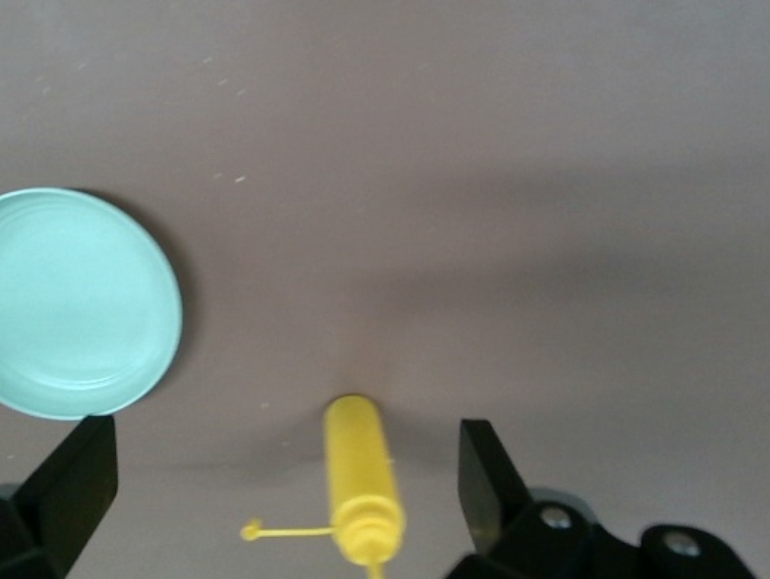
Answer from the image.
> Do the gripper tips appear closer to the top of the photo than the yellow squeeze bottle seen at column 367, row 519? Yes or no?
yes
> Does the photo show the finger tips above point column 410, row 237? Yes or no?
no
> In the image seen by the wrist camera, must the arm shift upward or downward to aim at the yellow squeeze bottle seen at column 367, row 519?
down
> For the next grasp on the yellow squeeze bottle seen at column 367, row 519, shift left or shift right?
right
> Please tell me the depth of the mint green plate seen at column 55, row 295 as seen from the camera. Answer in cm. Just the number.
48.8
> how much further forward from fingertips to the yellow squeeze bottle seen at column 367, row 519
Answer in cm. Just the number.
19.4
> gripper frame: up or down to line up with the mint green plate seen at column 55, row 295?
down
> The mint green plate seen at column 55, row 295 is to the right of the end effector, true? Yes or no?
no
